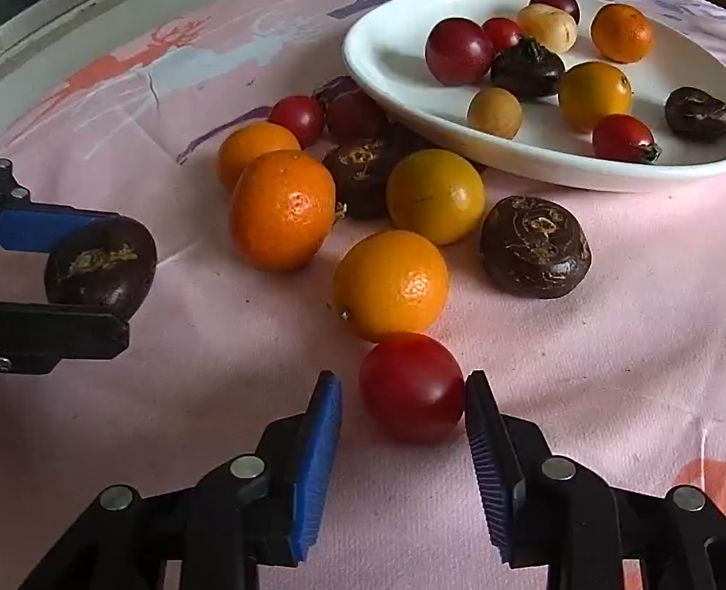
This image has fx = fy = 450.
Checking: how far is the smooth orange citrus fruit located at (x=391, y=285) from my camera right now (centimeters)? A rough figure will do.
13 cm
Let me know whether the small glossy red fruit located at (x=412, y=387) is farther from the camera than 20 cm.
no
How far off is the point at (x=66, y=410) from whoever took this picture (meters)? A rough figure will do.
0.14 m
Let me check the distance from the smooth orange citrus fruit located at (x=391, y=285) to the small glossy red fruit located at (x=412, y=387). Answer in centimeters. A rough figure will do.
3 cm
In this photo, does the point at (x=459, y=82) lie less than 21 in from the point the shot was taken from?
yes
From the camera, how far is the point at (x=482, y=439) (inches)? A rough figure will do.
4 in
